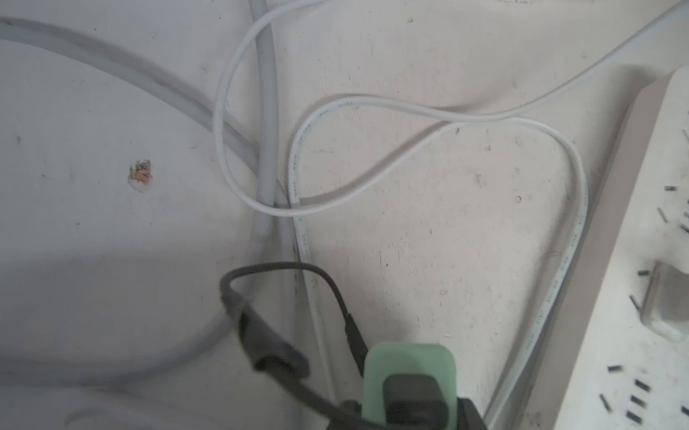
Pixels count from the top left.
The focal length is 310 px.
the point at x=55, y=412 vs the point at x=541, y=149 nearer camera: the point at x=55, y=412
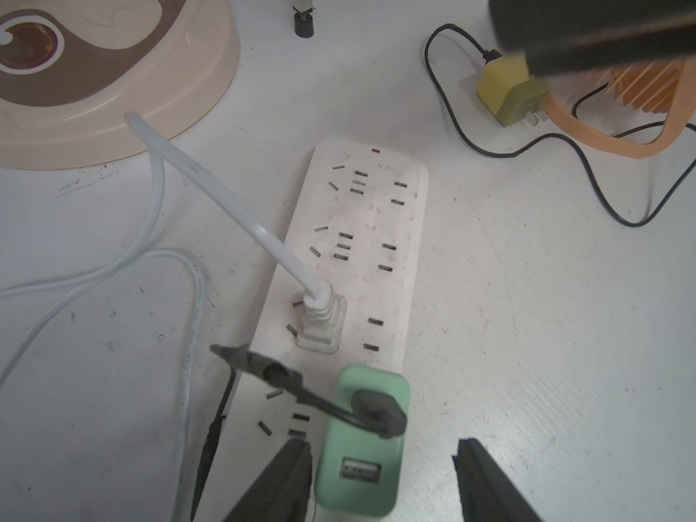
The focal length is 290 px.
the strip located at x=360, y=252 vs the yellow adapter located at x=509, y=91 nearer camera: the strip
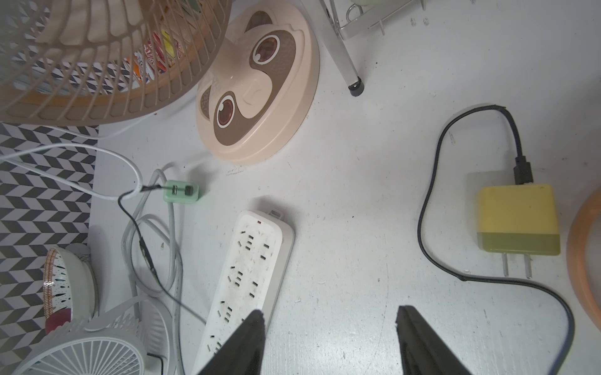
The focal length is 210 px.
the point at x=314, y=90 vs the yellow charger located at x=516, y=223 nearer camera: the yellow charger located at x=516, y=223
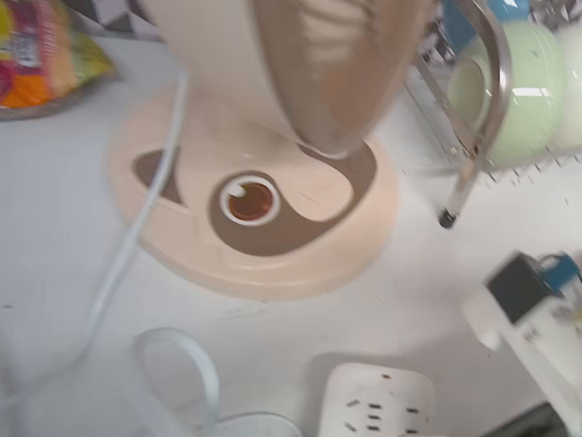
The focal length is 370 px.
the point at x=561, y=343 vs the point at x=210, y=273 nearer camera: the point at x=561, y=343
